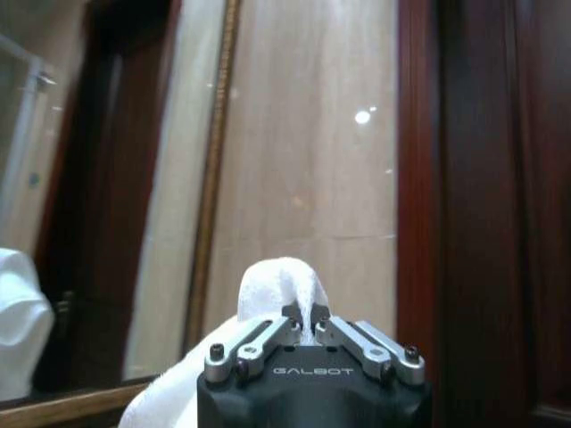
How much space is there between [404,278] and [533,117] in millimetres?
351

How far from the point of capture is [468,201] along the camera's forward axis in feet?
1.916

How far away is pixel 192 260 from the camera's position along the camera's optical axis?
771mm

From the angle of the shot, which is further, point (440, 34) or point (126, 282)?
point (126, 282)

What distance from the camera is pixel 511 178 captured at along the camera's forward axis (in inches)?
21.88

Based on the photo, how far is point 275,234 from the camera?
709 mm

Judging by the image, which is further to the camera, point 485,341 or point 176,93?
point 176,93

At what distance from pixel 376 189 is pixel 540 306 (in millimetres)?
313

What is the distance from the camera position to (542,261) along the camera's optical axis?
508mm

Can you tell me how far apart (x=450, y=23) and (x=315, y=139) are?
369mm

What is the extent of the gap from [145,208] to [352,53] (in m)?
0.686

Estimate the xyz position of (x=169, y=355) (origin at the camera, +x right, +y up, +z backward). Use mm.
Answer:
(-308, -269, -759)

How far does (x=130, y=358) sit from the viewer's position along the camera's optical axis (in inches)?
33.46

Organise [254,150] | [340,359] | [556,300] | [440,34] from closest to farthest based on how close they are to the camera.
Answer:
1. [340,359]
2. [556,300]
3. [440,34]
4. [254,150]

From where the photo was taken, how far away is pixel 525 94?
22.54 inches

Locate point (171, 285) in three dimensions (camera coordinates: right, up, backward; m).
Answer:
(-0.325, -0.142, -0.813)

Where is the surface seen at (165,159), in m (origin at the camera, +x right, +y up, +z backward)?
(-0.399, 0.142, -0.947)

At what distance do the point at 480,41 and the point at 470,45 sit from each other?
0.060ft

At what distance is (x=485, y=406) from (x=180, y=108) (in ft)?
3.158

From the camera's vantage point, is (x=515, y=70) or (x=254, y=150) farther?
(x=254, y=150)

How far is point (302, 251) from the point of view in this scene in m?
0.661

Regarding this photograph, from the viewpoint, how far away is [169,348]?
2.509 feet

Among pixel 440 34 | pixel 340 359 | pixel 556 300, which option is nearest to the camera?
pixel 340 359
